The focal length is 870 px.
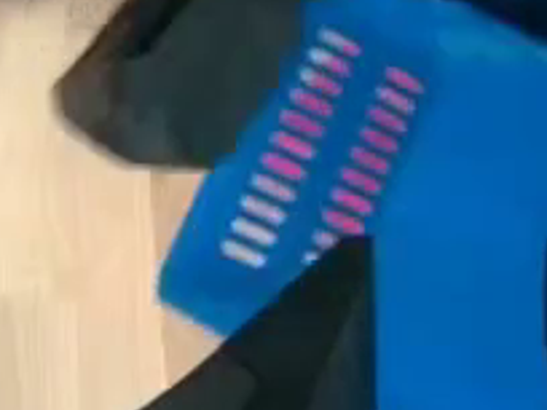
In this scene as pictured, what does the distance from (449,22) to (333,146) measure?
5.0 centimetres

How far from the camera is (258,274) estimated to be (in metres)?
0.242

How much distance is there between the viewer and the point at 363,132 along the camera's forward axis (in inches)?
9.76

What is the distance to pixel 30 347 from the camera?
0.475m

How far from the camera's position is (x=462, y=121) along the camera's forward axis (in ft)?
0.799

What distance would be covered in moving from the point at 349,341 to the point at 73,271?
17.14 inches

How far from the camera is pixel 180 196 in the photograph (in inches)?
22.18

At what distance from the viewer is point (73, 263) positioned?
508mm

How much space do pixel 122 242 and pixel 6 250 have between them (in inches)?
2.59

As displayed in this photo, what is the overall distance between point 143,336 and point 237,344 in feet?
1.436

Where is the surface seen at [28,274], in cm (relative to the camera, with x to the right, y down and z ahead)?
(-13.1, 3.7, 49.3)

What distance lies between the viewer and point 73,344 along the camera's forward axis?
1.595ft

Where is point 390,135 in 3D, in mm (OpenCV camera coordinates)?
(34, -20, 250)

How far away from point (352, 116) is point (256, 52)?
0.085 metres

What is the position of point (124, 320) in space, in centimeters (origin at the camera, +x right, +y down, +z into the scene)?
(-8.1, 6.4, 50.6)

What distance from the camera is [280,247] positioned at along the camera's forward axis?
244 millimetres

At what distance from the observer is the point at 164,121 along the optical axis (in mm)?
163
